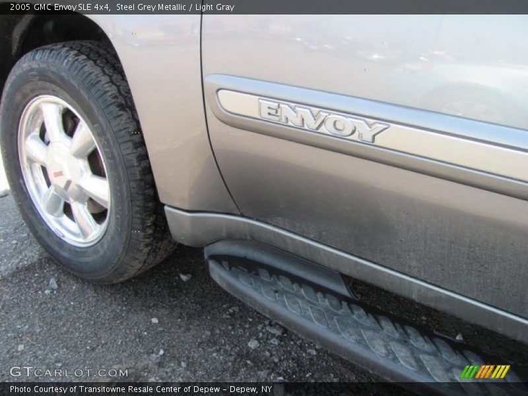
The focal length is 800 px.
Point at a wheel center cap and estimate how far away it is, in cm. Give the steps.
Location: (62, 166)
Edge pixels: (54, 142), (68, 195)
Size in pixels = √((68 - 54)² + (195 - 142)²) = 55 px
Actual size ≈ 16.2 cm
Depth = focal length · actual size / size in pixels = 800 · 16.2 / 55 = 235.6 cm
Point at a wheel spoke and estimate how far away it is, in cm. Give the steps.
Location: (53, 121)
Edge pixels: (49, 103), (58, 140)
Size in pixels = √((58 - 49)² + (140 - 103)²) = 38 px
Actual size ≈ 11.4 cm
Depth = focal length · actual size / size in pixels = 800 · 11.4 / 38 = 240.0 cm
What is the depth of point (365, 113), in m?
1.75
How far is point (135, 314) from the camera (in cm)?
243.0
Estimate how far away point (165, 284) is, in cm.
254.7
